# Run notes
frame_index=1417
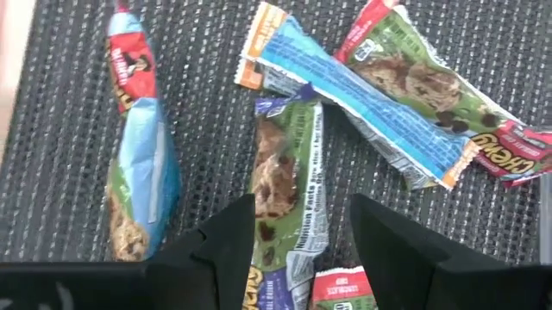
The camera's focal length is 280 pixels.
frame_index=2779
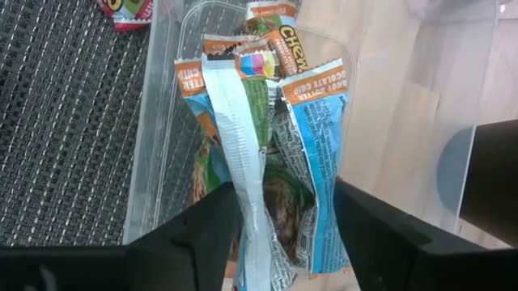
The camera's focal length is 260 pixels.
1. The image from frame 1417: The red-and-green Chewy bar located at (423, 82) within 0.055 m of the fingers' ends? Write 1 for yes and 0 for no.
0
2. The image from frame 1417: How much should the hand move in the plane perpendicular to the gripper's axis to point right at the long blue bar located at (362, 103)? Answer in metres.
Approximately 0.028 m right and 0.034 m up.
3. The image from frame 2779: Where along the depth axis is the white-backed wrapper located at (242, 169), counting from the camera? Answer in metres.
0.101 m or so.
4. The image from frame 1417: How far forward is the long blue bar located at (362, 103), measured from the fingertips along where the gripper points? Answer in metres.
Close to 0.034 m.
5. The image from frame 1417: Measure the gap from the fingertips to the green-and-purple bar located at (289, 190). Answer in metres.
Close to 0.020 m.
